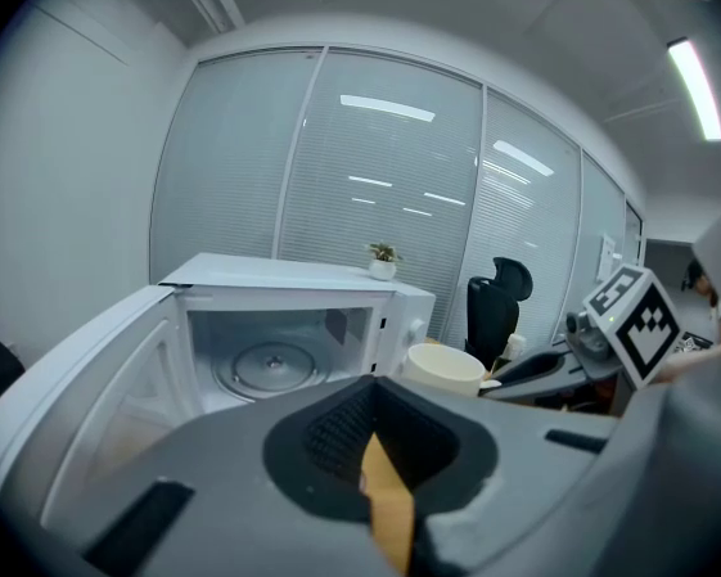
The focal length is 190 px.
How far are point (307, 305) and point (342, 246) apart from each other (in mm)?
796

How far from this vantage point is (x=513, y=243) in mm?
1027

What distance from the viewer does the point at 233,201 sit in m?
0.954

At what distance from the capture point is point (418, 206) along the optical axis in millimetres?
985

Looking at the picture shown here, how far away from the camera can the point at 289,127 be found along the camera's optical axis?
2.864 feet

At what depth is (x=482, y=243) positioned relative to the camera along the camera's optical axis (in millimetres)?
1025

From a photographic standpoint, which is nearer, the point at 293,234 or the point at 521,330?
the point at 293,234

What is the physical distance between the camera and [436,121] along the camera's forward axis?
34.31 inches

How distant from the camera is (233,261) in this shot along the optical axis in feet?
1.154

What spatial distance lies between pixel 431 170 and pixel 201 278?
3.769ft

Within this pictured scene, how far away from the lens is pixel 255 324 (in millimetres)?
490

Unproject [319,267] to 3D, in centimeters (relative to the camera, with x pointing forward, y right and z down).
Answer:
(45.6, -9.8, -4.8)

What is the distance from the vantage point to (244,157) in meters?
0.901

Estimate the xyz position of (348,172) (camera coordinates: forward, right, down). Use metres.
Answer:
(0.946, -0.070, -0.622)

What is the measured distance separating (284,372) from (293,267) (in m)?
0.220

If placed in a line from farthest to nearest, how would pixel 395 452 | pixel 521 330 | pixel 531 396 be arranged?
pixel 521 330 → pixel 531 396 → pixel 395 452

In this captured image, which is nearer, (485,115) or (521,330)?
(485,115)

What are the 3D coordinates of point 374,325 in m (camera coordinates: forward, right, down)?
(0.360, 0.026, 0.070)

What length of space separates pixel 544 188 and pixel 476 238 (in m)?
0.759

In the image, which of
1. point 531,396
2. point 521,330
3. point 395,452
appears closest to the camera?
point 395,452

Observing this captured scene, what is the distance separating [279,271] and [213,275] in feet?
0.379

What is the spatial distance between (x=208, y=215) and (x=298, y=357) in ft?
3.607

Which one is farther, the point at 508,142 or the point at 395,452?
the point at 508,142
